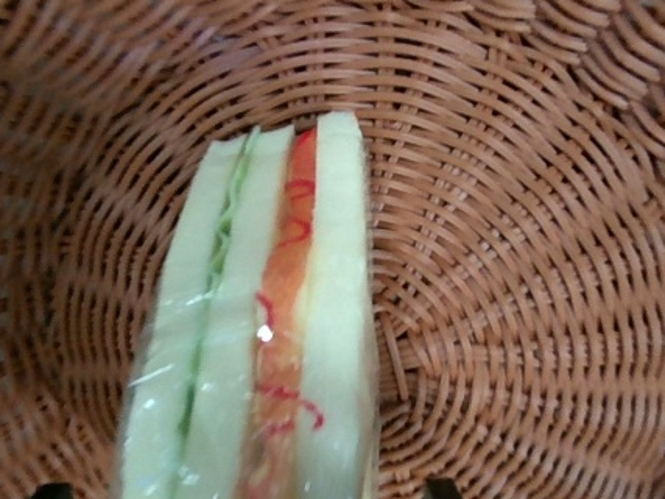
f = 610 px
Which object has the greater depth, the surface at (612, 451) or the wrapped sandwich at pixel (254, 429)?
The surface at (612, 451).
Between the surface at (19, 473) and the surface at (642, 44), which is nearer the lens?
The surface at (642, 44).
Does the camera see the surface at (59, 346) at a greater distance than the surface at (362, 481)?
Yes.
What's the depth of the surface at (580, 325) in this frame?
Around 187 mm.
Estimate the true distance between the surface at (19, 473) and the wrapped sandwich at pixel (254, 429).
Around 128 mm.
Please report the distance between the lens and the surface at (636, 219).
Around 182 mm.
